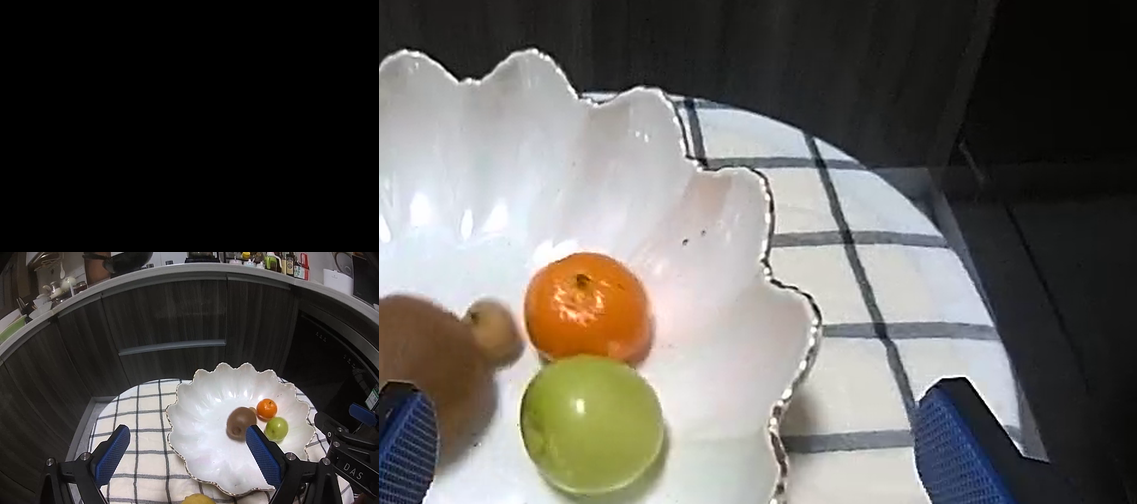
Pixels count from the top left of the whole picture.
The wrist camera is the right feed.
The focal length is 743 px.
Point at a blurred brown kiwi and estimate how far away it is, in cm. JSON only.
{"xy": [394, 354], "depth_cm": 23.7}
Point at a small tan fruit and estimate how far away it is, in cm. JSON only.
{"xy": [493, 325], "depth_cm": 27.5}
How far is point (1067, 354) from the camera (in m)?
0.649
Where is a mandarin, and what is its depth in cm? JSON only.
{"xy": [589, 308], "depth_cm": 26.8}
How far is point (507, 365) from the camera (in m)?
0.285
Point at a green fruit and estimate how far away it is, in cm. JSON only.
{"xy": [592, 426], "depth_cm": 22.3}
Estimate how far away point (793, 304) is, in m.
0.240
